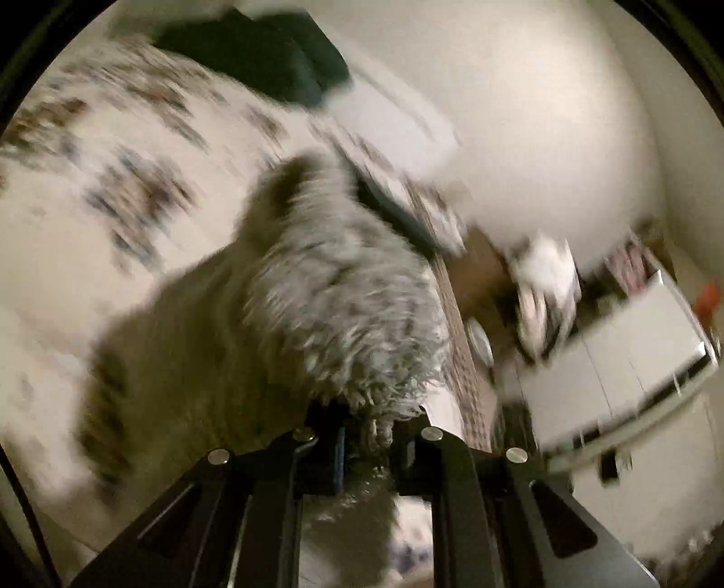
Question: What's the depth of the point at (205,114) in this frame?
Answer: Approximately 54 cm

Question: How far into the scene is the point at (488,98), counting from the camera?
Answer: Approximately 133 cm

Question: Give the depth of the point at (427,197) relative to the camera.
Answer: Approximately 183 cm

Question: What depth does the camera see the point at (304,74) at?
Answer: Approximately 91 cm

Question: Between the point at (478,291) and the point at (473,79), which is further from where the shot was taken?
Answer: The point at (478,291)

